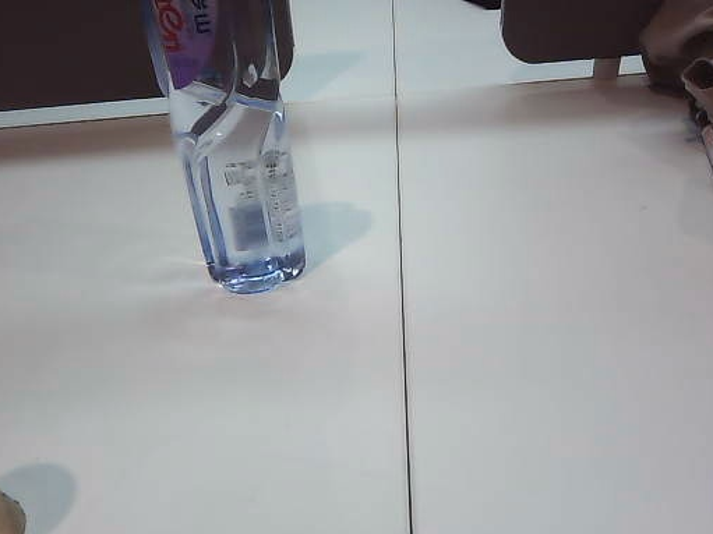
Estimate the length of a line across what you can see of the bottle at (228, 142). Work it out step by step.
True size ≈ 5.8 cm
Opposite edges: (177, 149), (287, 136)
Apparent size = √((287 - 177)² + (149 - 136)²) = 111 px
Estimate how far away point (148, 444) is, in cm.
28.7
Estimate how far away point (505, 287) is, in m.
0.353
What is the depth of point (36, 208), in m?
0.515
